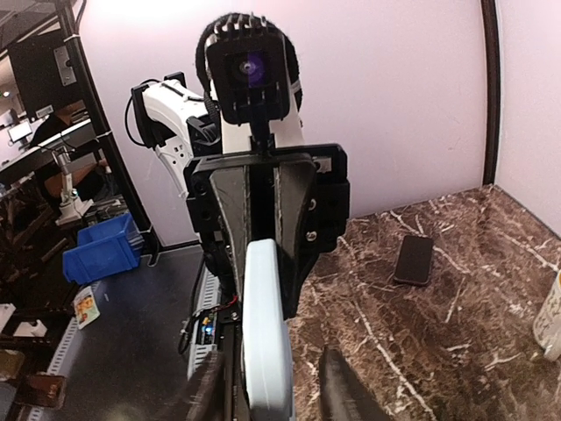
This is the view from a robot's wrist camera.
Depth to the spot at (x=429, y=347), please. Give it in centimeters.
Roughly 39.7 cm.

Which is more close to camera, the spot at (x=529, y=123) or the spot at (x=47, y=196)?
The spot at (x=529, y=123).

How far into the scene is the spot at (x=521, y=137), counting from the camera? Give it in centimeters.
Roughly 58.2 cm.

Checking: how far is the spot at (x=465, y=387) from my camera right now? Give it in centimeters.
Roughly 32.0 cm.

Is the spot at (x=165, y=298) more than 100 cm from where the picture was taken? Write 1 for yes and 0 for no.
0

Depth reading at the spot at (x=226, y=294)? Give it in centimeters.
Roughly 60.1 cm.

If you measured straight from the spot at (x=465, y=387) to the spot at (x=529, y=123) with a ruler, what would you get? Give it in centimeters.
Roughly 64.0 cm.

